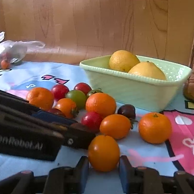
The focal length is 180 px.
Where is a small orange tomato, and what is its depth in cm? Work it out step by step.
Position in the image: (103, 152)
Edge pixels: (100, 172), (107, 135)
Size in the image = sqrt((107 - 100)^2 + (172 - 135)^2) = 38 px
True size ≈ 3.2 cm
Distance = focal length * true size / size in the image = 180 * 3.2 / 38 = 15.2 cm
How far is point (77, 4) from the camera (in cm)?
43.8
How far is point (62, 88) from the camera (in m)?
0.273
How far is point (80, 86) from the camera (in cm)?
27.9
